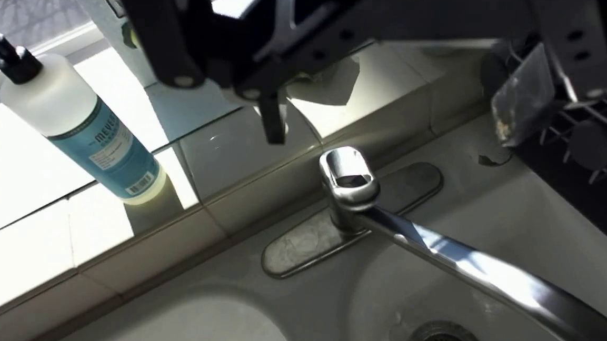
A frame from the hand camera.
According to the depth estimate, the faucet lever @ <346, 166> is 42.9 cm from the camera.
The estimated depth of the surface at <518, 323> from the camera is 39.6 cm.
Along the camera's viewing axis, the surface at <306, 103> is 51.0 cm out.
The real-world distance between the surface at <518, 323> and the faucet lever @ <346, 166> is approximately 24.5 cm.
